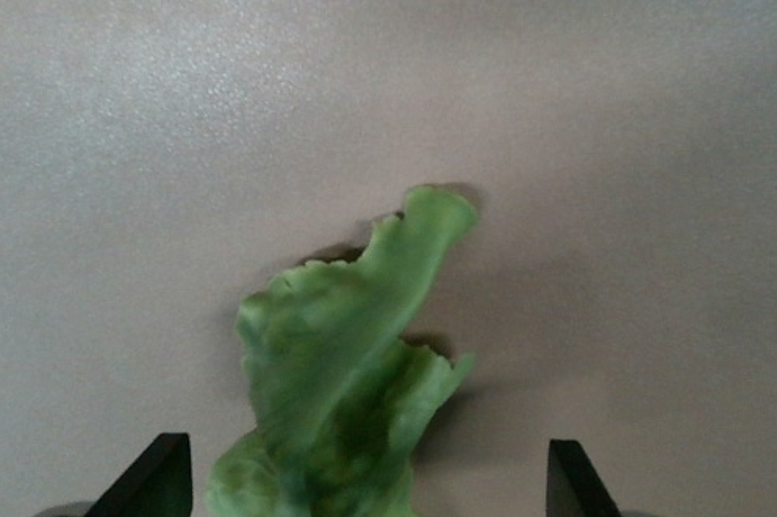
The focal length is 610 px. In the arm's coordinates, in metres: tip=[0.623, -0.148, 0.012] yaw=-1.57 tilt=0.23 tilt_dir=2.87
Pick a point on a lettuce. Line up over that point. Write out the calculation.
Lettuce: pixel (343, 420)
Where the gripper would land: (370, 468)
Error right in the picture ≈ -0.005 m
Error up in the picture ≈ 0.020 m
Picture right, in the arm's axes = (cos(yaw), sin(yaw)) = (cos(-1.57), sin(-1.57)) = (0.001, -1.000)
Picture up, in the arm's axes = (-sin(yaw), cos(yaw)) = (1.000, 0.001)
Move = error right × picture right + error up × picture up = -0.005 × (0.001, -1.000) + 0.020 × (1.000, 0.001) = (0.020, 0.005) m
Goal = tip + move = (0.623, -0.148) + (0.020, 0.005) = (0.643, -0.143) m
Distance to move = √(0.020² + 0.005²) = 0.021 m
Already lined up (within 0.02 m)? 0.021 ≥ 0.02, so no
